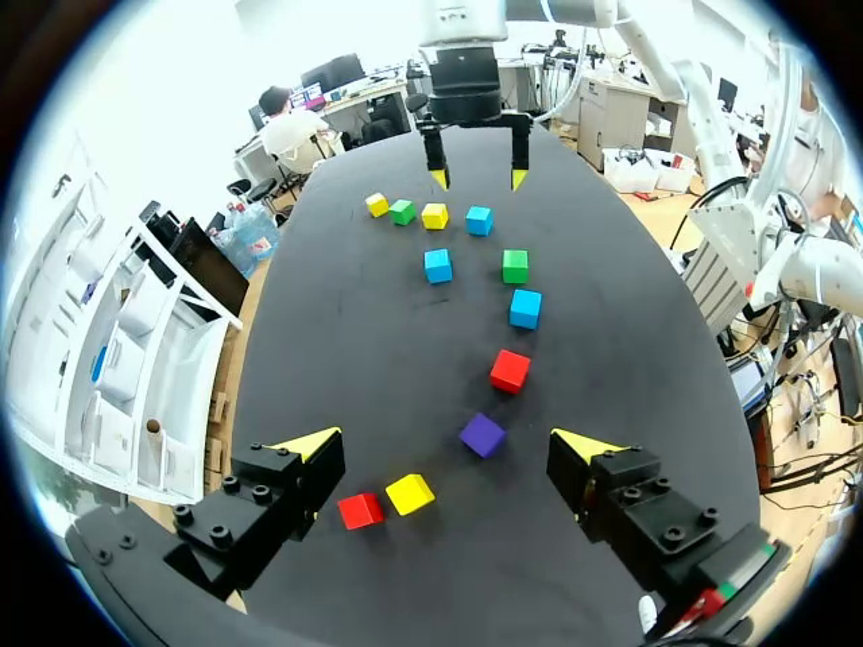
Does the red cube @ [510, 367] measure less than 61 millimeters in width?
Answer:
Yes.
Moving the green cube @ [514, 256] toward the yellow cube @ [409, 492]: up or down, as seen in the picture?
Answer:
Down.
i need to know: does the green cube @ [514, 256] go farther from the camera or closer to the camera when it's moved to the yellow cube @ [409, 492]?
Answer:
Closer.
Vertical direction only, in the image: which way is the yellow cube @ [409, 492] from the red cube @ [510, 367], up or down?
Answer:
Down.
